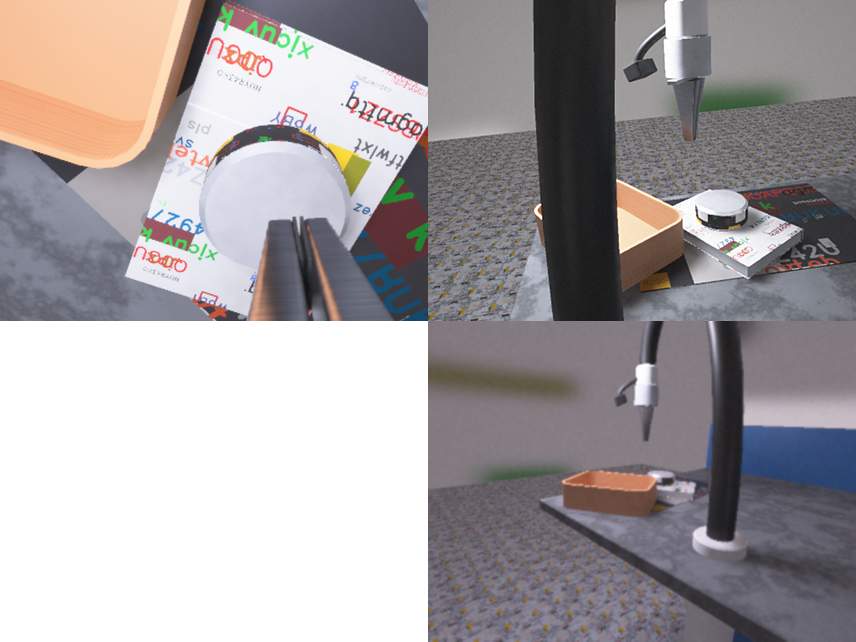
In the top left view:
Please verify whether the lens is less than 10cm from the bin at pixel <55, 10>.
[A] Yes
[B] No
[B] No
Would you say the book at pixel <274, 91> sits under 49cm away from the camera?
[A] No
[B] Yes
[B] Yes
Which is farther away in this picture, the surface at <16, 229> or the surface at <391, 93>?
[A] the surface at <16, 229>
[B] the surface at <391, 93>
[A] the surface at <16, 229>
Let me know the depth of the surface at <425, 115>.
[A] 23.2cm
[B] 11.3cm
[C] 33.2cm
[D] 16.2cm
[A] 23.2cm
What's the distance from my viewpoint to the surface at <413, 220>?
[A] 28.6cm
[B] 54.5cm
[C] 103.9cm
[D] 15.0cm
[A] 28.6cm
